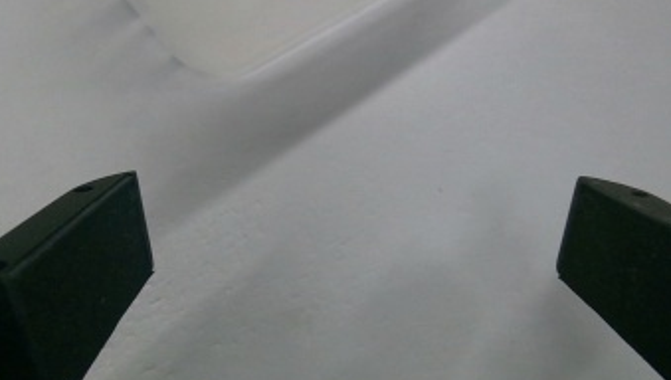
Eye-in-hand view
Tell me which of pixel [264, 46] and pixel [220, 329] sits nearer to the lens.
pixel [220, 329]

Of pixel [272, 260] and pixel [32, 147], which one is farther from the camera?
pixel [32, 147]

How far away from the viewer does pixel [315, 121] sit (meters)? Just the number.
0.151

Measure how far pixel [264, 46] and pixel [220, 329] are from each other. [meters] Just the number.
0.102

